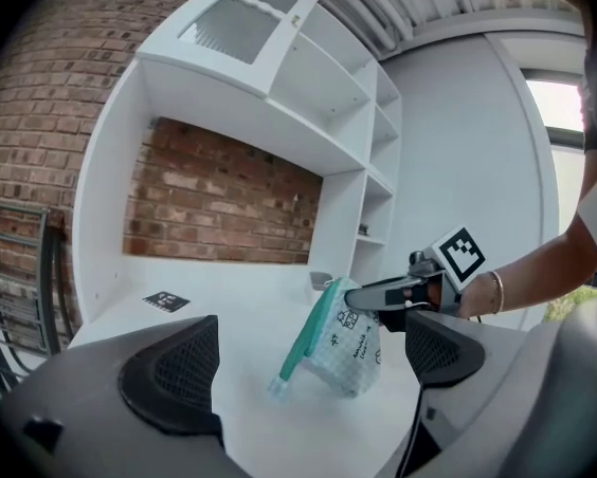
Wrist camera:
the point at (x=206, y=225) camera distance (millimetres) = 538
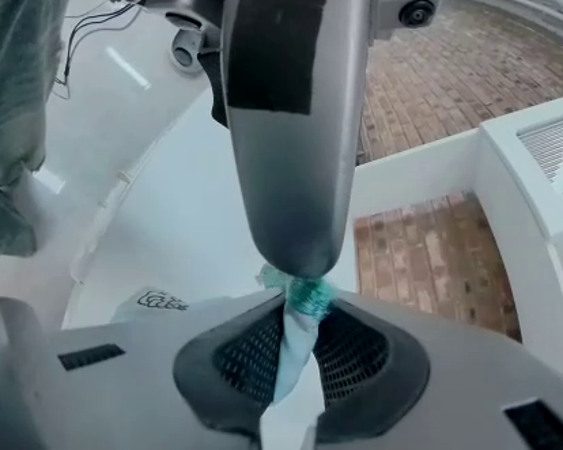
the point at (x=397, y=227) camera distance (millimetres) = 650
